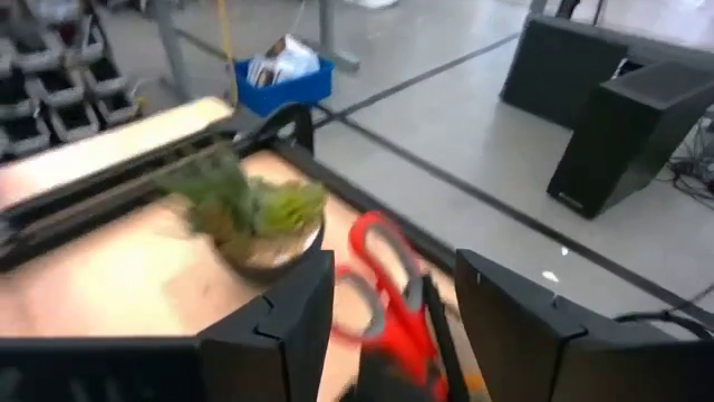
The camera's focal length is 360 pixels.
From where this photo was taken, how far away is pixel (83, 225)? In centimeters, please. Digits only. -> 36.4
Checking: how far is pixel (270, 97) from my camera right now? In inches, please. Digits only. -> 81.6
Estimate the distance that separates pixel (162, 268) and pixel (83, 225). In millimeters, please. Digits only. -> 104
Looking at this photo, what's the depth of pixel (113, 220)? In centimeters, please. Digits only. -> 38.4
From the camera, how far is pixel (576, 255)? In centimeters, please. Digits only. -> 146.5
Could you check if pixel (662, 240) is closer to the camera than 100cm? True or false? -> false
